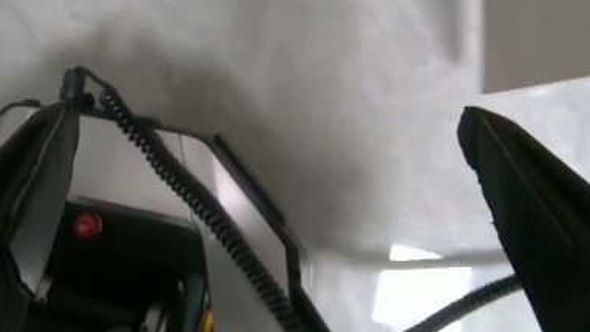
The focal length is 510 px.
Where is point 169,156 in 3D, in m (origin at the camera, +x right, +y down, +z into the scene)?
(-0.124, -0.009, 0.490)

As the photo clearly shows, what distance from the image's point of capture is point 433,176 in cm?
73.4

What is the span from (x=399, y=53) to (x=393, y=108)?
0.253ft

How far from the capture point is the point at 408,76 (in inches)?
28.12

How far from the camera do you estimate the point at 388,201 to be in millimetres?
739

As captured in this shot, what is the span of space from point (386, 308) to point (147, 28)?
21.28 inches

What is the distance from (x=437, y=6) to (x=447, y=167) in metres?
0.22

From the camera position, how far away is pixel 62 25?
0.74 meters

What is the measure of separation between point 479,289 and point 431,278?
0.212 ft

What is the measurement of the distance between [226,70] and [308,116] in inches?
5.40

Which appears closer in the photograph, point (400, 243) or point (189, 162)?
point (189, 162)

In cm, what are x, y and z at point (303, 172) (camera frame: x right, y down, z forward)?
(1.1, 0.8, 74.2)

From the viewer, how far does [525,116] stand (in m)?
0.71

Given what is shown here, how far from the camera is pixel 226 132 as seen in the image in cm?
73.9

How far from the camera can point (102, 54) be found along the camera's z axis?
74.2cm

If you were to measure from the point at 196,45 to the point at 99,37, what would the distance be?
15.7cm

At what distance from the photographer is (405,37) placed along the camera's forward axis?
707 millimetres

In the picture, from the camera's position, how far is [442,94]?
71.7 centimetres

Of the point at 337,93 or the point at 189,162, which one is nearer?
the point at 189,162

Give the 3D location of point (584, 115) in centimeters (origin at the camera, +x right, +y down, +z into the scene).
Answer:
(37.9, -6.9, 70.8)
